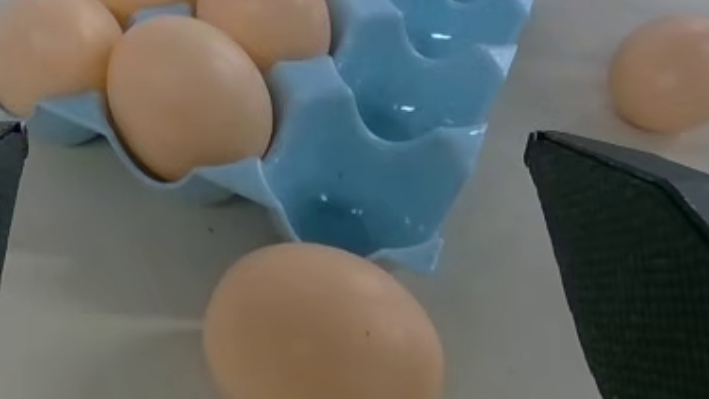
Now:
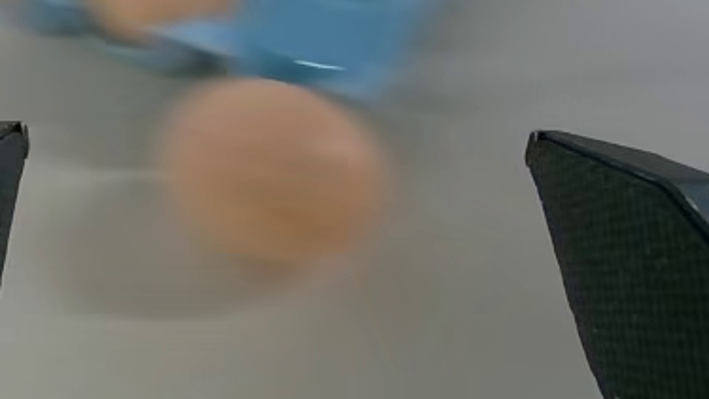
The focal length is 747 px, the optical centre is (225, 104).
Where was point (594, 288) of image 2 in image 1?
on the gripper
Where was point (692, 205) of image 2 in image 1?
on the gripper
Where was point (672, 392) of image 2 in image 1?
on the gripper
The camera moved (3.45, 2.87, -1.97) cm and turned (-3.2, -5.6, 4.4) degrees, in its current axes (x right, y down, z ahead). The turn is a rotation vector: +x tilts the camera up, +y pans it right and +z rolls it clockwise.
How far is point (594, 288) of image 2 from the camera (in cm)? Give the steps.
Match in image 1: it moves with the camera, so can't triangulate
Depth by eye ~ 8.5 cm
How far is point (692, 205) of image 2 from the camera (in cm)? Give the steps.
Match in image 1: it moves with the camera, so can't triangulate
Depth by eye ~ 7.0 cm
